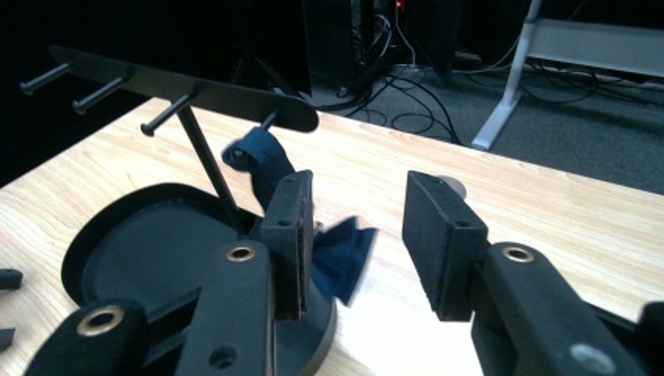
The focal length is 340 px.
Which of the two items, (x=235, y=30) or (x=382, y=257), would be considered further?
(x=235, y=30)

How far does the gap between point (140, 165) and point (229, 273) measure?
1.619ft

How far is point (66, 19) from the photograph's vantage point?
32.96 inches

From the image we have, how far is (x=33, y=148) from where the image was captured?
2.613ft

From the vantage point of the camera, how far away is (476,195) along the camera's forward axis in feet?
1.206

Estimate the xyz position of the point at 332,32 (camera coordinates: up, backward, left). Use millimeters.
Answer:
(696, -1518, -6)

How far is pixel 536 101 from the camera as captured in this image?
5.095 ft

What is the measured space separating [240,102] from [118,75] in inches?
4.52

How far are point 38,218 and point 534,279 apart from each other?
21.66 inches

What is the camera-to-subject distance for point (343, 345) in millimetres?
273

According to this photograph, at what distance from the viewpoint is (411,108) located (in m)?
1.632

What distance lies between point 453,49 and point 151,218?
1.377 m

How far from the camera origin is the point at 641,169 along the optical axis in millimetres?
1197

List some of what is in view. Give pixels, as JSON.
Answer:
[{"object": "bow tie", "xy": [345, 254]}]

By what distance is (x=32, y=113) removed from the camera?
31.00 inches

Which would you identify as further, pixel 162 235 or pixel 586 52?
pixel 586 52

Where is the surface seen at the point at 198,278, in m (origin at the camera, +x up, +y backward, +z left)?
(-0.089, -0.332, 0.130)

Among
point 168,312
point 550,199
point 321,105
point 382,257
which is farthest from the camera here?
point 321,105
